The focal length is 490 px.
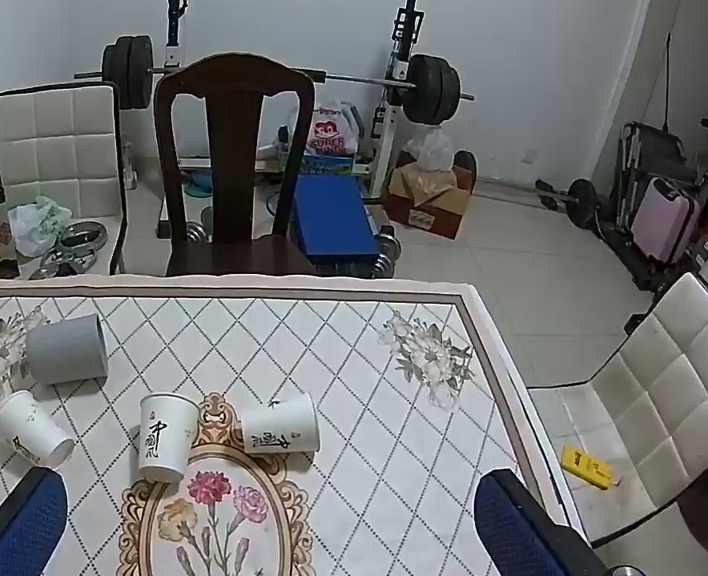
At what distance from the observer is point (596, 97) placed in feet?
8.964

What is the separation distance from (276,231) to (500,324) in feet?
3.467

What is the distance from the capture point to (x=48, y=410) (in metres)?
0.545

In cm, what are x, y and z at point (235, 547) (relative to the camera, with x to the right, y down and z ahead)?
(-12.4, 28.6, 47.9)

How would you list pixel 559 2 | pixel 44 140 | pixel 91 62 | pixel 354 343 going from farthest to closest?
pixel 559 2 > pixel 91 62 > pixel 44 140 > pixel 354 343

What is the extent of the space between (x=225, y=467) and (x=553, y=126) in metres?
2.959

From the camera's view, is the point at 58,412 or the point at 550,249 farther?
the point at 550,249

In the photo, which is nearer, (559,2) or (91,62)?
(91,62)

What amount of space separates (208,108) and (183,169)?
1236 mm

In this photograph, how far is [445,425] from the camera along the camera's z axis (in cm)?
67.2

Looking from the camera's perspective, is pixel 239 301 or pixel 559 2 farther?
pixel 559 2

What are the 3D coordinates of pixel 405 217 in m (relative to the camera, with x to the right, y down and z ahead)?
(0.259, -0.347, 2.422)

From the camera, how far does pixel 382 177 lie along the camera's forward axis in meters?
2.439

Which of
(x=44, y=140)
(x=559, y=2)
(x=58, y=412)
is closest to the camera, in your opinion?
(x=58, y=412)

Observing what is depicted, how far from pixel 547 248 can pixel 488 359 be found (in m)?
2.076

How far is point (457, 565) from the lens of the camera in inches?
20.21

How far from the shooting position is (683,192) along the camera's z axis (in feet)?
7.836

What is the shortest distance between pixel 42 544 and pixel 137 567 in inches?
17.58

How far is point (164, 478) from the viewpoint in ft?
1.644

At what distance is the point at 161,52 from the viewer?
199.2cm

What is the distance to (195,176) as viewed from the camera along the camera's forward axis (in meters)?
2.383

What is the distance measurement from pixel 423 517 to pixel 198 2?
2.273 metres

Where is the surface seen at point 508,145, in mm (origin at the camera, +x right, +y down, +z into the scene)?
(966, -875, 2857)
